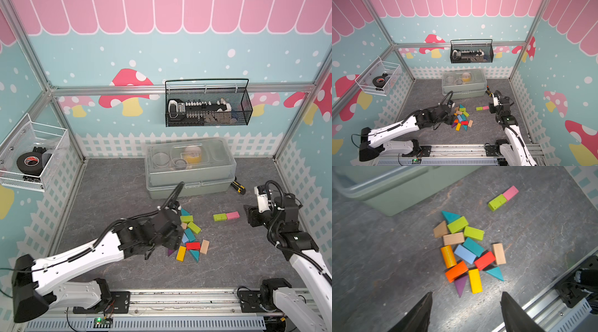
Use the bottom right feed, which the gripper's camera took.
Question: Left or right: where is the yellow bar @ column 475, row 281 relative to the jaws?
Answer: Right

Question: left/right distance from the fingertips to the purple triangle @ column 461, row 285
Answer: Left: 1.3 cm

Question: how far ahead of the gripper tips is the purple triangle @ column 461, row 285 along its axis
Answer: About 10.8 cm

